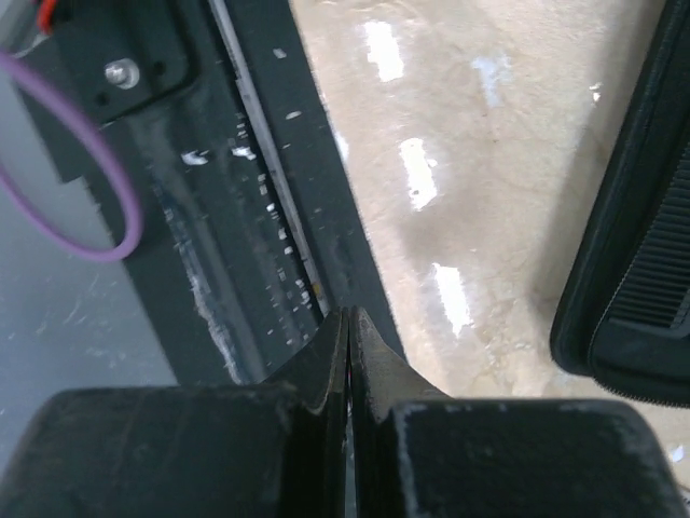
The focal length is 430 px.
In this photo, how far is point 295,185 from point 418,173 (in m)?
0.060

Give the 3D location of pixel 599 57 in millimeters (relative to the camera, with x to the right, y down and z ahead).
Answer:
(88, -74, 150)

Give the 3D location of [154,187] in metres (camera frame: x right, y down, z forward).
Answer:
(-0.106, -0.042, 0.225)

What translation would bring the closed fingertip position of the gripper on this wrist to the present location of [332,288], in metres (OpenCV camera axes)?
(-0.009, -0.006, 0.069)

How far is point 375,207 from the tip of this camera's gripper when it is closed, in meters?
0.066

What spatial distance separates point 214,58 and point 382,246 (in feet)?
0.383

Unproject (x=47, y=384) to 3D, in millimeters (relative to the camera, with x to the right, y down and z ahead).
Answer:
(-231, 90, 316)

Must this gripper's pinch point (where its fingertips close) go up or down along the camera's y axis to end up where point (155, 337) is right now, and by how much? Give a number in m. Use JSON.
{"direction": "down", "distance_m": 0.026}

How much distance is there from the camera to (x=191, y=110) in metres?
0.205

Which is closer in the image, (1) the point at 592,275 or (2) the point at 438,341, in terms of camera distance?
(1) the point at 592,275

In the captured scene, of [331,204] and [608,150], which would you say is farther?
[331,204]

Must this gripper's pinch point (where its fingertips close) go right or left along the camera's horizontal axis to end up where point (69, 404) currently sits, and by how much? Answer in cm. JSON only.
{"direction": "left", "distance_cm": 2.1}

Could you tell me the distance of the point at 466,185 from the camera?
18.0 centimetres

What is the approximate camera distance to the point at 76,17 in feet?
0.657

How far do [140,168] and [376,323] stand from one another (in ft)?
0.488

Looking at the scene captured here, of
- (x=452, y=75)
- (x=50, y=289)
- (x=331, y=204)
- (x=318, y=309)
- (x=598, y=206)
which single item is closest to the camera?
(x=598, y=206)

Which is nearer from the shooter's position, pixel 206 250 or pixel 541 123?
pixel 541 123

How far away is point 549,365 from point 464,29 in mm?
148

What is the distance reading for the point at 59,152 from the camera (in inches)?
9.40

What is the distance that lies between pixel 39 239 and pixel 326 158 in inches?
8.04

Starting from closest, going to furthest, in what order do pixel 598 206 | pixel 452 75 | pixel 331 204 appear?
pixel 598 206, pixel 452 75, pixel 331 204

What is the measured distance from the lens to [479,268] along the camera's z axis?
190mm

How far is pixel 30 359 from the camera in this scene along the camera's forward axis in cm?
31.2

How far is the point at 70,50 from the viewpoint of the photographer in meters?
0.207

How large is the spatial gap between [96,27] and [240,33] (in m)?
0.072

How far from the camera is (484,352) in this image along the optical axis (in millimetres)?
202

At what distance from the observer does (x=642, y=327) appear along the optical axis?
150 mm
